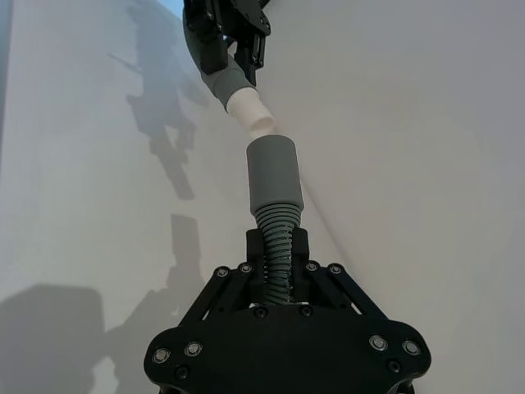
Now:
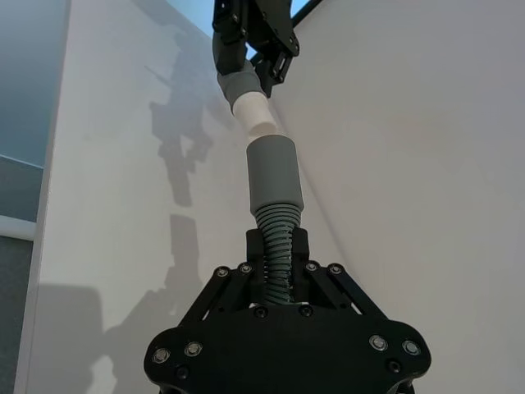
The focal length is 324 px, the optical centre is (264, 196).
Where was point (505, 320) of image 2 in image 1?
[493, 284]
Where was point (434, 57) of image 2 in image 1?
[408, 21]
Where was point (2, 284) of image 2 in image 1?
out of view
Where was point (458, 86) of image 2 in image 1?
[434, 50]
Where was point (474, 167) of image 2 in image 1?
[455, 133]
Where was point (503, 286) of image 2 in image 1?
[489, 251]
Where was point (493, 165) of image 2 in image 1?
[474, 129]
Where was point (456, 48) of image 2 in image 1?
[430, 10]
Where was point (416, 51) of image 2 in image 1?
[389, 16]
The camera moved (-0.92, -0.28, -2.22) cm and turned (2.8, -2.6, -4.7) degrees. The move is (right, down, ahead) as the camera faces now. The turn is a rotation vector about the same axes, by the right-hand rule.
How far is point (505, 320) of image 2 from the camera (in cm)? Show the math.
In image 1: (493, 284)
Lens distortion: small
Corrected for the turn = (493, 284) rotated by (-2.8, 2.6, 4.7) degrees = (511, 325)
Shift in x = 511 - 505 = 6 px, too small to triangulate
Depth by eye ≈ 41.6 cm
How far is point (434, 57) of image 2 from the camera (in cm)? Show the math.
In image 1: (408, 21)
Lens distortion: small
Corrected for the turn = (408, 21) rotated by (-2.8, 2.6, 4.7) degrees = (436, 50)
Shift in y = 50 - 57 = -7 px, too small to triangulate
Depth by eye ≈ 58.6 cm
